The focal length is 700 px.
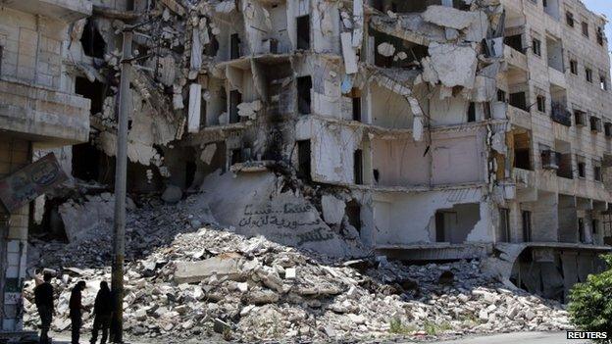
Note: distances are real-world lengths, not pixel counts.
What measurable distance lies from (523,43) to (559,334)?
66.1ft

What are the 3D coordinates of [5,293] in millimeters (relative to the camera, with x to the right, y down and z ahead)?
(-7257, 2936, 16922)

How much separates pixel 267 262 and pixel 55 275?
7230 mm

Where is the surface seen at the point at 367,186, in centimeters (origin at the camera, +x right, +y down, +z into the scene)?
(290, 70, 3322)

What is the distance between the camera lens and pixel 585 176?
4097 cm

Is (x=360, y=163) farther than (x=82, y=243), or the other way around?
(x=360, y=163)

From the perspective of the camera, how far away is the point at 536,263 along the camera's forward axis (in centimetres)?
3625

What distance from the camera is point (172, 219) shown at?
1206 inches

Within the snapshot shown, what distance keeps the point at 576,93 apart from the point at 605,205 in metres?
7.10

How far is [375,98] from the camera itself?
35656 millimetres

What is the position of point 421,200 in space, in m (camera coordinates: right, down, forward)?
(5.76, 1.42, 35.03)

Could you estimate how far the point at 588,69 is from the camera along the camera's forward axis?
43875mm

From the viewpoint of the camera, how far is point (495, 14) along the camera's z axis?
115 feet

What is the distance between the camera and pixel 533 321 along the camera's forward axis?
25.1 m

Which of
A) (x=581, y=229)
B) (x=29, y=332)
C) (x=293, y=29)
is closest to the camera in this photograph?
(x=29, y=332)

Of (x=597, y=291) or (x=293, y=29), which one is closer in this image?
(x=597, y=291)

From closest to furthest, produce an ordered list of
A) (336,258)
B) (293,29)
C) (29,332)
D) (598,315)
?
(598,315)
(29,332)
(336,258)
(293,29)

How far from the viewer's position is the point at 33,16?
1781cm

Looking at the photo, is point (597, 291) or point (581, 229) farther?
point (581, 229)

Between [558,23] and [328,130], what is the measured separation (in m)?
17.7

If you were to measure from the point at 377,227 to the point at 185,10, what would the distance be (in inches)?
576

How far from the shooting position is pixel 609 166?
4466cm

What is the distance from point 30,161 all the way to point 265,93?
655 inches
